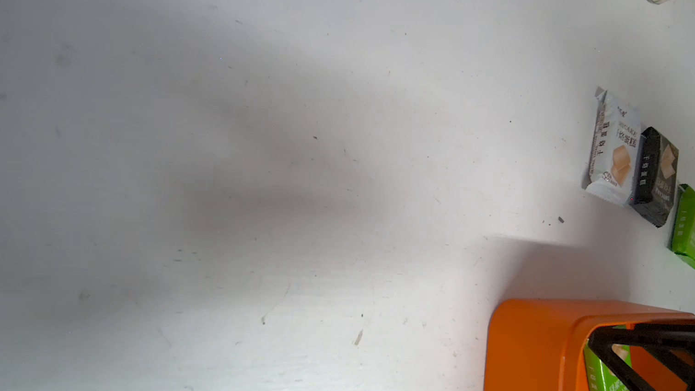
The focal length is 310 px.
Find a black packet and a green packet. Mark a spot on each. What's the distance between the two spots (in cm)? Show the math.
Black packet: pixel (652, 201), depth ≈ 28.9 cm
Green packet: pixel (692, 218), depth ≈ 33.1 cm
Difference in the image plane ≈ 8.0 cm
Depth difference = 33.1 − 28.9 = 4.2 cm
Distance = √(difference in the image plane² + depth difference²) = √(8.0² + 4.2²) = 9.0 cm
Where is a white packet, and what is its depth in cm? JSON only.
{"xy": [618, 124], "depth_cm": 26.3}
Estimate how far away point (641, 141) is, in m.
0.302
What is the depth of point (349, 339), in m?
0.167
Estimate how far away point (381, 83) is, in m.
0.174
